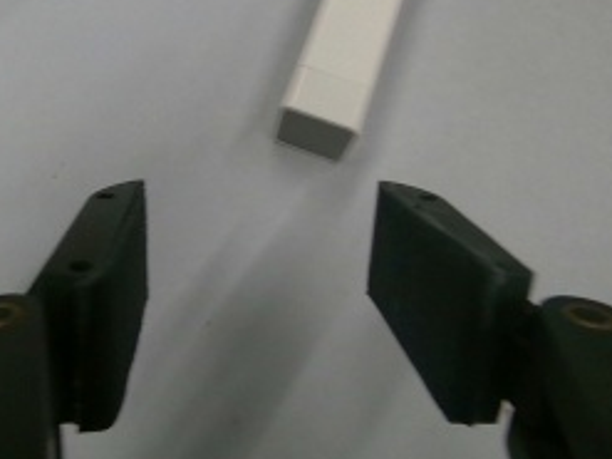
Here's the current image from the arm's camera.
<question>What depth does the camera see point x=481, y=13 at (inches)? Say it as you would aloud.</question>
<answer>seven inches</answer>
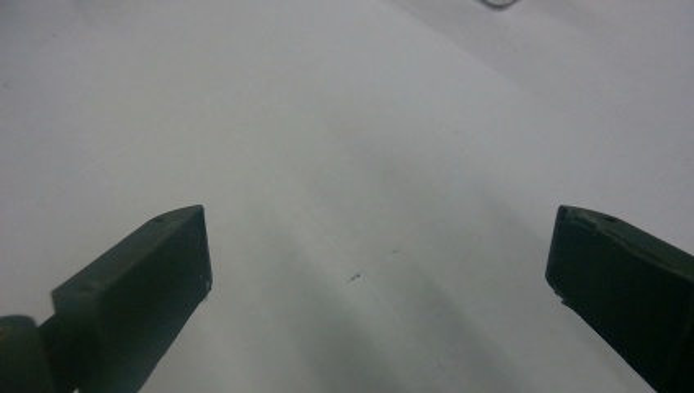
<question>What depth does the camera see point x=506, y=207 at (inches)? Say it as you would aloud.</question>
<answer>six inches</answer>
